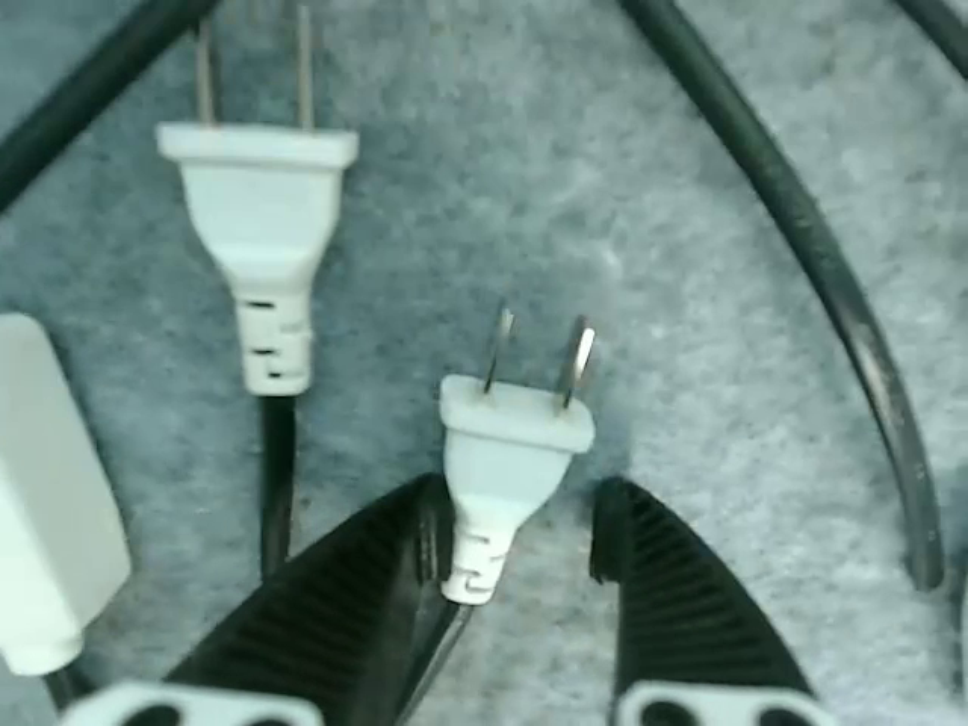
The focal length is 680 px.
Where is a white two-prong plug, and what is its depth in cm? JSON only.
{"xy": [511, 442], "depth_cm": 11.7}
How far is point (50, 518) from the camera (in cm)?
11.5
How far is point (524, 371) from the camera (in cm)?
11.8
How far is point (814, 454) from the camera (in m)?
0.123
